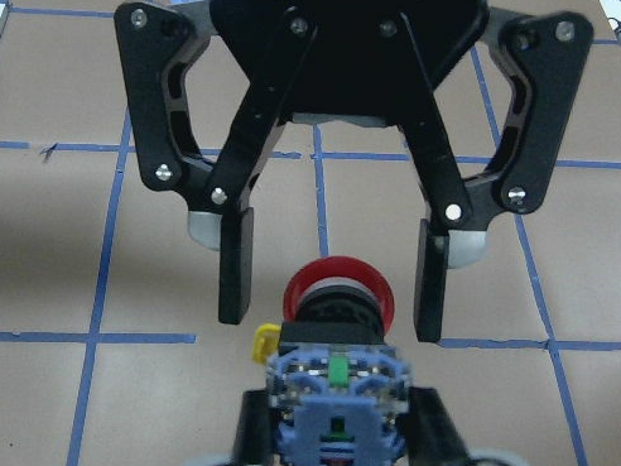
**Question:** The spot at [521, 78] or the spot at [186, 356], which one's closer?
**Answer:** The spot at [521, 78].

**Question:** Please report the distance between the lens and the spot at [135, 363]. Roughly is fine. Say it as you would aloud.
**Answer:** Fifty-eight centimetres.

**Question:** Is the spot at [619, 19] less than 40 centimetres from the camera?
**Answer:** No.

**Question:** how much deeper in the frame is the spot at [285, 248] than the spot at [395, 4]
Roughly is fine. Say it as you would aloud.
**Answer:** Forty-nine centimetres.

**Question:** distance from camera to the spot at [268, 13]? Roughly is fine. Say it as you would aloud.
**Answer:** Seventeen centimetres.

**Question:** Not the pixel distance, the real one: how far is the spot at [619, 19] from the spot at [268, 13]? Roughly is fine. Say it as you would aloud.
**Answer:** One hundred two centimetres.

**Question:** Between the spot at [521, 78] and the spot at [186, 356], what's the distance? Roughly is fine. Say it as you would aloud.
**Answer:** Forty-eight centimetres.

